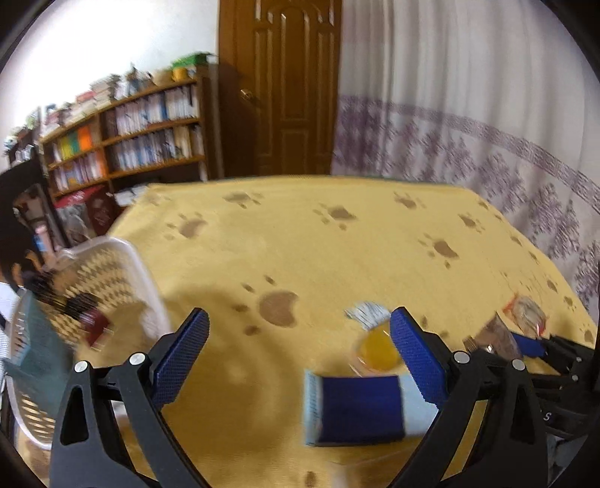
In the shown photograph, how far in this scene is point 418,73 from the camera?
679mm

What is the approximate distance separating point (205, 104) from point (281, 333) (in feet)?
4.864

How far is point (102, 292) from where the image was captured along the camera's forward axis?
0.535 feet

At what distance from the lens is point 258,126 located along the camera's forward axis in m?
1.418

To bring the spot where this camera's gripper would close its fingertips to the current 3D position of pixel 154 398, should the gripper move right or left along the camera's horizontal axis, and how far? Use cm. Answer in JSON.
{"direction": "left", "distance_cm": 4.6}

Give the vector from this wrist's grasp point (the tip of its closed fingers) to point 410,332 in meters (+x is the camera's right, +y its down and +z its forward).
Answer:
(0.049, 0.003, -0.044)

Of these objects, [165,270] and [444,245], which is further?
[444,245]

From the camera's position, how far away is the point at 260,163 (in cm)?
158.0

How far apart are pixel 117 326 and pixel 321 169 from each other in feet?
5.545

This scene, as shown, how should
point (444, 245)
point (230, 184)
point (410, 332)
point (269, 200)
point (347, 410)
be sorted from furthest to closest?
point (230, 184) → point (269, 200) → point (444, 245) → point (347, 410) → point (410, 332)

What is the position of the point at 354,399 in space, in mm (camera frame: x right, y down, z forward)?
(38, 105, 129)

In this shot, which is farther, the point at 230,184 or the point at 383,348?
the point at 230,184

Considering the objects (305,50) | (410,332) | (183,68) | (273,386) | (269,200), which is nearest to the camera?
(410,332)

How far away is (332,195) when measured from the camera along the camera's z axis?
404 millimetres

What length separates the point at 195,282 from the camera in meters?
0.225

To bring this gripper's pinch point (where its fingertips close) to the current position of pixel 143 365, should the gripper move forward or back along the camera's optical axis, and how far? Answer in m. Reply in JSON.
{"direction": "back", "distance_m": 0.072}

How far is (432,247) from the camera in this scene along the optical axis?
290 millimetres

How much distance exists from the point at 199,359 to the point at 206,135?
1424 millimetres

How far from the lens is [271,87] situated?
1.264 metres

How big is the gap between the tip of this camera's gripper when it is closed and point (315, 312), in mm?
85

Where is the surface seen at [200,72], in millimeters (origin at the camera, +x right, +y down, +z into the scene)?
(-586, -1040, 1002)

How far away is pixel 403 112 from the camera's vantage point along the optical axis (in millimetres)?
828

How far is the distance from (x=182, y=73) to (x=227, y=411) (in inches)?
59.73

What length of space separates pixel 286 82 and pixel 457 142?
1175mm

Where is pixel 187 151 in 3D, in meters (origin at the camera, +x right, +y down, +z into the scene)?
(-0.701, -0.602, 1.264)

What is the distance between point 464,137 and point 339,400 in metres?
0.751

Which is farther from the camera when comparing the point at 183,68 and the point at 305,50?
the point at 305,50
